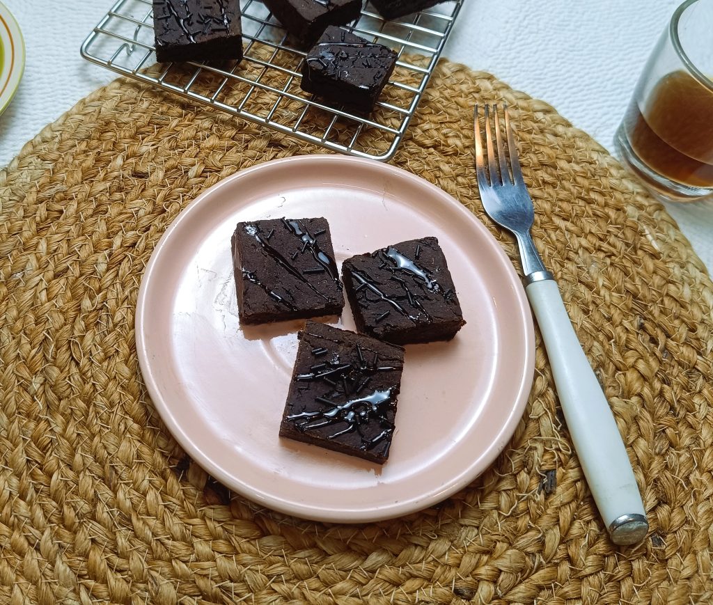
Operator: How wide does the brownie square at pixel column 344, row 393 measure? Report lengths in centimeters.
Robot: It measures about 4.9 centimeters.
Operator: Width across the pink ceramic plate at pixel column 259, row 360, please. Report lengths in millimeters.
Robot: 178 millimeters or so.
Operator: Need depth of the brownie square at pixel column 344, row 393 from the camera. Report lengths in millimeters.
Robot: Roughly 383 millimeters from the viewpoint.
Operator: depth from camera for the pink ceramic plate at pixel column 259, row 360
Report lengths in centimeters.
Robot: That's 40.0 centimeters.
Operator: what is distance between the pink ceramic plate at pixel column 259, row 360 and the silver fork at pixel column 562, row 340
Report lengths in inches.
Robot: Estimated: 5.4 inches.
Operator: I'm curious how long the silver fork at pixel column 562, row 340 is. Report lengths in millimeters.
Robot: Best guess, 204 millimeters.
